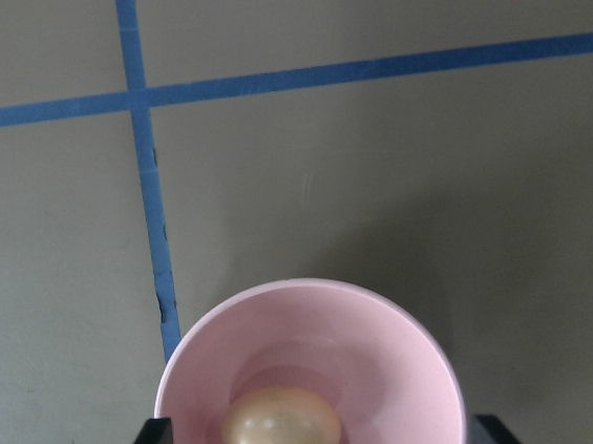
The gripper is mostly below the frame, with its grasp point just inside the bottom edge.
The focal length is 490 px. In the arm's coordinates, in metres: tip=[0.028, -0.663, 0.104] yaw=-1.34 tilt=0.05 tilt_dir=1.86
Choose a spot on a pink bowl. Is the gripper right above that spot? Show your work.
Pink bowl: at (324, 336)
Where the gripper would land: (313, 343)
Offset right in the picture: about 0.006 m
Offset up in the picture: about 0.004 m
Picture right, in the arm's axes = (cos(yaw), sin(yaw)) = (cos(-1.34), sin(-1.34)) = (0.229, -0.973)
Picture up, in the arm's axes = (-sin(yaw), cos(yaw)) = (0.973, 0.229)
Move = offset right * picture right + offset up * picture up = 0.006 * (0.229, -0.973) + 0.004 * (0.973, 0.229) = (0.005, -0.005) m
Goal = tip + move = (0.028, -0.663) + (0.005, -0.005) = (0.033, -0.668) m
Length of the move = sqrt(0.005^2 + (-0.005)^2) = 0.007 m
Lined up (within 0.02 m)? 0.007 < 0.02, so yes
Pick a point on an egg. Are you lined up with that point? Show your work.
Egg: at (280, 429)
Where the gripper would land: (313, 343)
Offset right in the picture: about -0.016 m
Offset up in the picture: about -0.034 m
Picture right, in the arm's axes = (cos(yaw), sin(yaw)) = (cos(-1.34), sin(-1.34)) = (0.229, -0.973)
Picture up, in the arm's axes = (-sin(yaw), cos(yaw)) = (0.973, 0.229)
Move = offset right * picture right + offset up * picture up = -0.016 * (0.229, -0.973) + (-0.034) * (0.973, 0.229) = (-0.037, 0.008) m
Goal = tip + move = (0.028, -0.663) + (-0.037, 0.008) = (-0.009, -0.655) m
Length of the move = sqrt((-0.037)^2 + 0.008^2) = 0.038 m
Lined up (within 0.02 m)? 0.038 >= 0.02, so no
